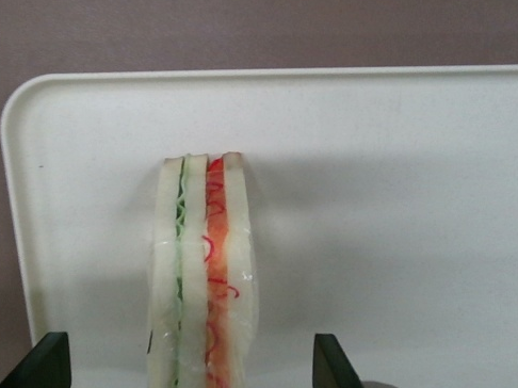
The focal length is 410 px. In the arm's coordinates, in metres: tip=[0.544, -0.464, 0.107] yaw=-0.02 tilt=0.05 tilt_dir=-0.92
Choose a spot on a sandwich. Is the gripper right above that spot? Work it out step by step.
Sandwich: pixel (200, 309)
Where the gripper would land: (196, 309)
Offset right in the picture ~ 0.002 m
Offset up in the picture ~ 0.000 m
Picture right, in the arm's axes = (cos(yaw), sin(yaw)) = (cos(-0.02), sin(-0.02)) = (1.000, -0.020)
Picture up, in the arm's axes = (-sin(yaw), cos(yaw)) = (0.020, 1.000)
Move = offset right * picture right + offset up * picture up = 0.002 * (1.000, -0.020) + 0.000 * (0.020, 1.000) = (0.002, 0.000) m
Target = tip + move = (0.544, -0.464) + (0.002, 0.000) = (0.546, -0.464) m
Length of the move = sqrt(0.002**2 + 0.000**2) = 0.002 m
Lined up (within 0.02 m)? 0.002 < 0.02, so yes
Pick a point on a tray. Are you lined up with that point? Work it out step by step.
Tray: pixel (392, 212)
Where the gripper would land: (196, 309)
Offset right in the picture ~ 0.123 m
Offset up in the picture ~ 0.026 m
Picture right, in the arm's axes = (cos(yaw), sin(yaw)) = (cos(-0.02), sin(-0.02)) = (1.000, -0.020)
Picture up, in the arm's axes = (-sin(yaw), cos(yaw)) = (0.020, 1.000)
Move = offset right * picture right + offset up * picture up = 0.123 * (1.000, -0.020) + 0.026 * (0.020, 1.000) = (0.124, 0.024) m
Target = tip + move = (0.544, -0.464) + (0.124, 0.024) = (0.668, -0.440) m
Length of the move = sqrt(0.124**2 + 0.024**2) = 0.126 m
Lined up (within 0.02 m)? 0.126 >= 0.02, so no
